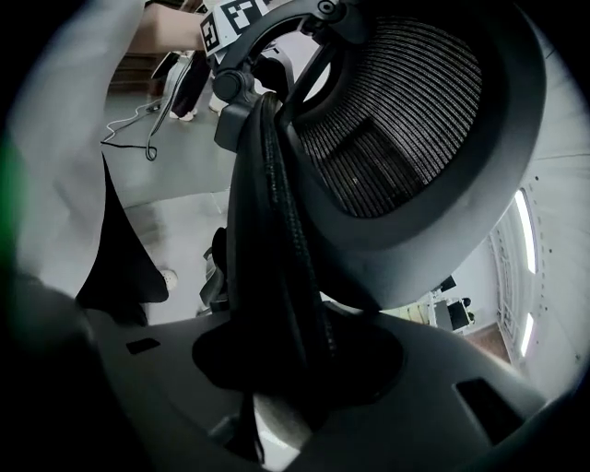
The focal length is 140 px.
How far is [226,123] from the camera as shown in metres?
0.178

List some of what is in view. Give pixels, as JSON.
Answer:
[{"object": "mesh", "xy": [395, 121]}]

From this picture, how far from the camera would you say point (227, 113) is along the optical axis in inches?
6.58

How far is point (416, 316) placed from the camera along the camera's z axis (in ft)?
7.038
